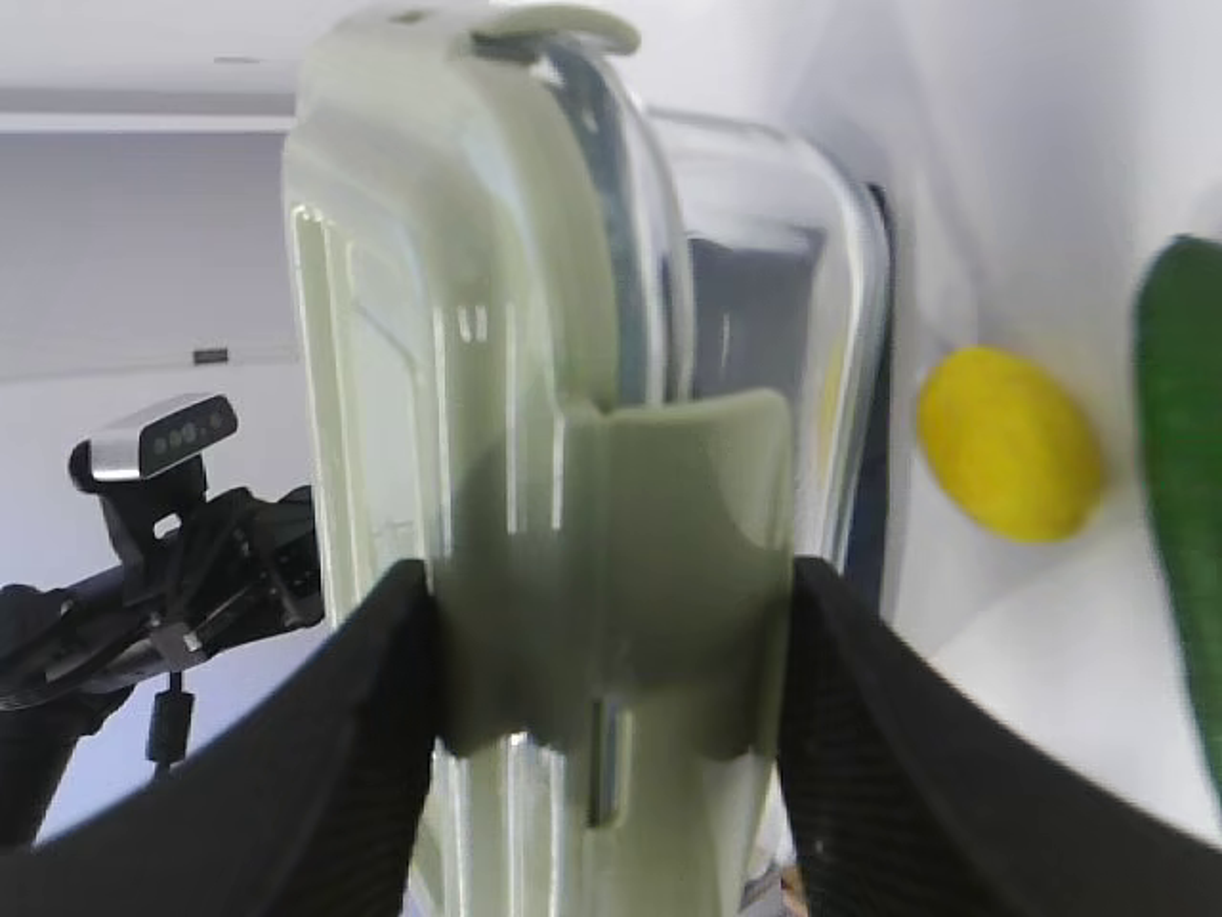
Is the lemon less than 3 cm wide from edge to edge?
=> no
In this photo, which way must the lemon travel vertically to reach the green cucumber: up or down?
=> up
